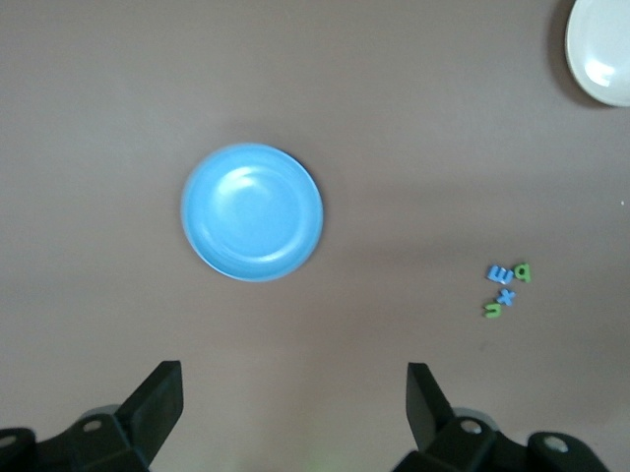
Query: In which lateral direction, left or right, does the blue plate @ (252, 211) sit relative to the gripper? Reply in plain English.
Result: Relative to my fingers, the blue plate is on my left.
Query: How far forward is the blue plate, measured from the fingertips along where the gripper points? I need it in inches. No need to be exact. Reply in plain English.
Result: The fingertips would draw level with the blue plate after a forward move of 16 in.
